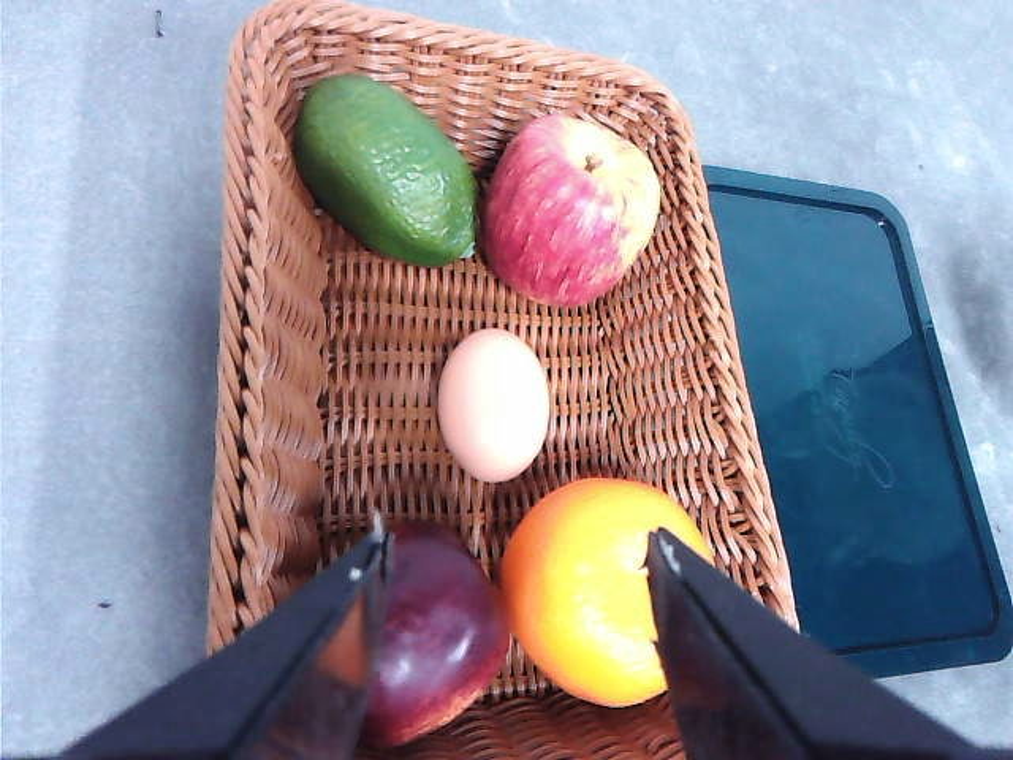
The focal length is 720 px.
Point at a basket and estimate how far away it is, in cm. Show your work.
Position in the image: (339, 333)
Edge pixels: (472, 31), (498, 559)
Size in the image = √((498 − 472)² + (559 − 31)²) = 529 px
True size ≈ 21.9 cm
Depth = focal length × true size / size in the image = 720 × 21.9 / 529 = 29.8 cm
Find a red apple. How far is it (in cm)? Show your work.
Position in the image: (575, 190)
Edge pixels: (526, 295), (609, 129)
Size in the image = √((609 − 526)² + (295 − 129)²) = 186 px
True size ≈ 7.7 cm
Depth = focal length × true size / size in the image = 720 × 7.7 / 186 = 29.8 cm
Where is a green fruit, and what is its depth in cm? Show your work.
Position in the image: (377, 165)
Edge pixels: (343, 223), (434, 124)
Size in the image = √((434 − 343)² + (223 − 124)²) = 134 px
True size ≈ 5.4 cm
Depth = focal length × true size / size in the image = 720 × 5.4 / 134 = 29.0 cm
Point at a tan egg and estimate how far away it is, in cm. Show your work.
Position in the image: (494, 387)
Edge pixels: (493, 330), (493, 482)
Size in the image = 482 − 330 = 152 px
True size ≈ 5.9 cm
Depth = focal length × true size / size in the image = 720 × 5.9 / 152 = 27.9 cm
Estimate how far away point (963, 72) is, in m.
0.55
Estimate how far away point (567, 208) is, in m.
0.27
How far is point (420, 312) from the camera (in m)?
0.31
